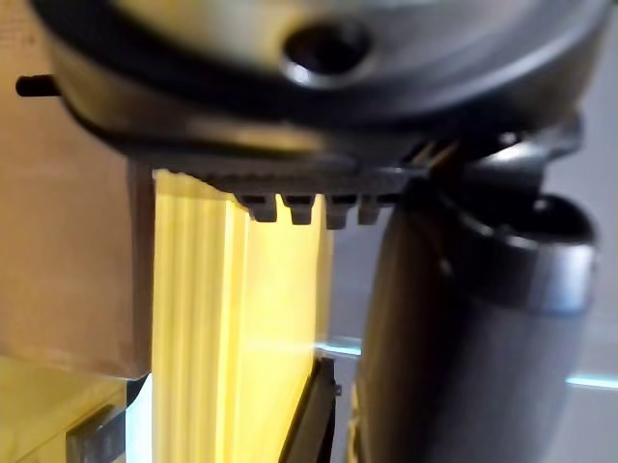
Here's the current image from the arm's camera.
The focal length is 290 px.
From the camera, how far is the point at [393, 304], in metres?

0.064m.

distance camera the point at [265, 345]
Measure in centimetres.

The camera is 21.9cm from the point at [265, 345].

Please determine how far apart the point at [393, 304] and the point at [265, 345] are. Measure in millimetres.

About 178mm apart.

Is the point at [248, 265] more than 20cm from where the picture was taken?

nope

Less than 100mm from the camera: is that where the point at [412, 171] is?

yep

